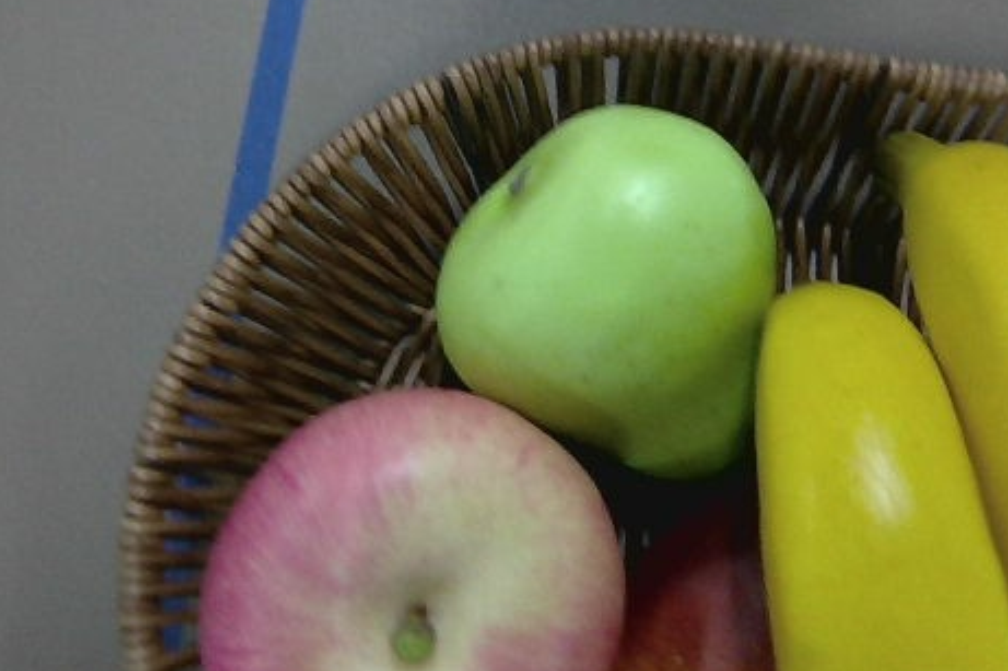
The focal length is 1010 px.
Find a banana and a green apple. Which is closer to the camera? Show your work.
Banana: pixel (895, 634), depth: about 15.1 cm
Green apple: pixel (606, 280), depth: about 19.7 cm
Comparison: 15.1 < 19.7
Closer: banana
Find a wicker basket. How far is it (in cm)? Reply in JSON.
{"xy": [311, 313], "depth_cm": 24.2}
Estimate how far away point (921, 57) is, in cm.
27.8
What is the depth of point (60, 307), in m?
0.264
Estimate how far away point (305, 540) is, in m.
0.178
